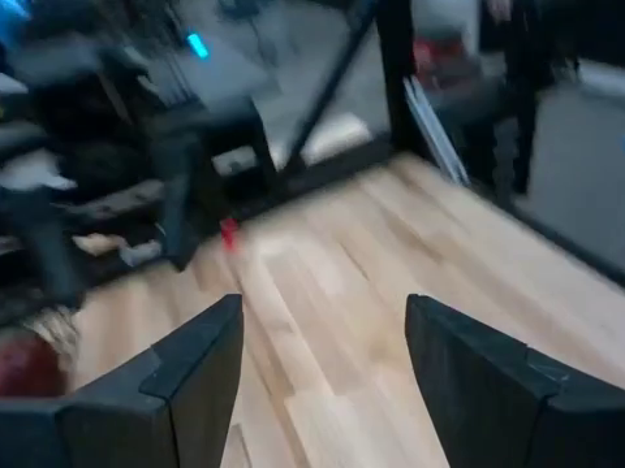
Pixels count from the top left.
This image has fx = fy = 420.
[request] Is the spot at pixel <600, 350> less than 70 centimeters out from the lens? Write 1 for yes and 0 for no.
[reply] 1
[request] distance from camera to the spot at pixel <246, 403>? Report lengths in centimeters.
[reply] I'd say 38.3 centimeters.
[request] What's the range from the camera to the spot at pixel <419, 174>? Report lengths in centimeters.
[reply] 60.0 centimeters, roughly.
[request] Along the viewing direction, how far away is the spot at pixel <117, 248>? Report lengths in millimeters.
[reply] Its depth is about 589 millimeters.
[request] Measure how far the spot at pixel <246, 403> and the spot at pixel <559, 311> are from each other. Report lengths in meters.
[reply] It comes to 0.297 meters.
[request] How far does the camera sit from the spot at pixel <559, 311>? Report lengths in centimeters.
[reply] Looks like 39.3 centimeters.
